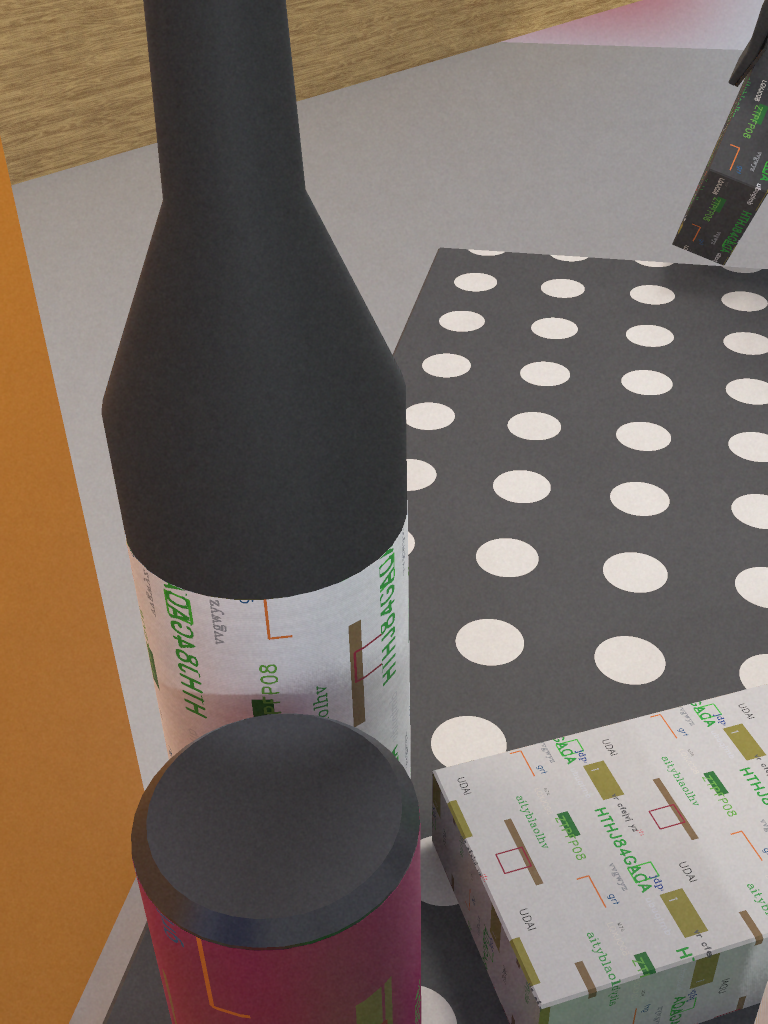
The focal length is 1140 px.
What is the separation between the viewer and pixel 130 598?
1681 mm

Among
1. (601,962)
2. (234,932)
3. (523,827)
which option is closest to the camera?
(234,932)

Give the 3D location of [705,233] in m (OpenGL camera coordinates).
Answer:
(0.207, 0.180, -0.737)

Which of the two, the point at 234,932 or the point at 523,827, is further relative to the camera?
the point at 523,827

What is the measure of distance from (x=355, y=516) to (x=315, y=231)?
0.220ft

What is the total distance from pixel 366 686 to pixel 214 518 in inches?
2.87

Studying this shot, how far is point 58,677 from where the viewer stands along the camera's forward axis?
104.3 centimetres

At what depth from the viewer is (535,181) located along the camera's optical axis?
118.75 inches

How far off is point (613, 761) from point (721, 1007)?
0.079m

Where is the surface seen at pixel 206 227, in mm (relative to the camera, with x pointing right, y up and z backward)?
(-38, 61, -245)

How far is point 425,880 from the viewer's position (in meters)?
0.388

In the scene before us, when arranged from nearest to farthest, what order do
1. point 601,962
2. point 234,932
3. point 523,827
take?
point 234,932 → point 601,962 → point 523,827

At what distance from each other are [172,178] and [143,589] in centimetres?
10.7

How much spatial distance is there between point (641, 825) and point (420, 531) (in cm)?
21.7

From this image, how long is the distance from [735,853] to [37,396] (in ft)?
2.446

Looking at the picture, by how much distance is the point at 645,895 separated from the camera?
33.8 centimetres

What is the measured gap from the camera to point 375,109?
11.632ft

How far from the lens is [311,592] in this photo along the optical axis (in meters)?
0.280

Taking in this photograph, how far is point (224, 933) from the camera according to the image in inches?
9.34

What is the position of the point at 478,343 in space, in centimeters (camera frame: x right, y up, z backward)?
(5.8, 10.3, -69.8)

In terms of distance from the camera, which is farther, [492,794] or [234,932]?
[492,794]

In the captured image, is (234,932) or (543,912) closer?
(234,932)

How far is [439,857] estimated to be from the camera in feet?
1.293
